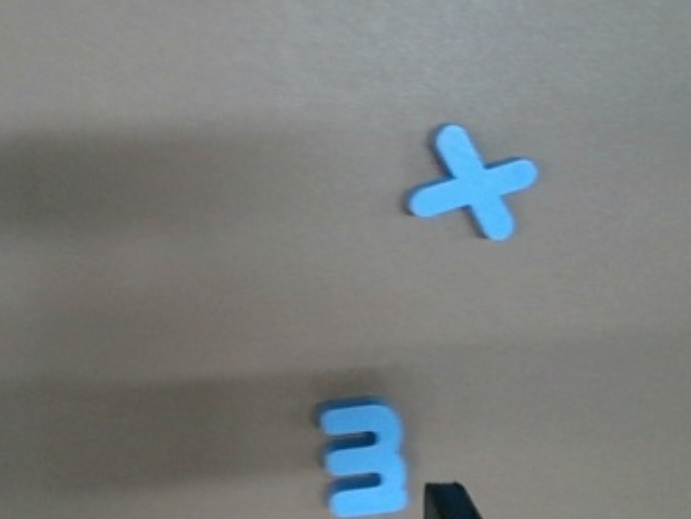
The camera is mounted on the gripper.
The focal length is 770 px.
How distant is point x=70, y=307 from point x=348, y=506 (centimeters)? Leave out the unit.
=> 10.6
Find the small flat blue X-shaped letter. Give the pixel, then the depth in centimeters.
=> x=475, y=185, 23.0cm
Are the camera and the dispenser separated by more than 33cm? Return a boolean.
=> Not in frame.
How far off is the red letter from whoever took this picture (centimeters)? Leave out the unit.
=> No red letter visible.
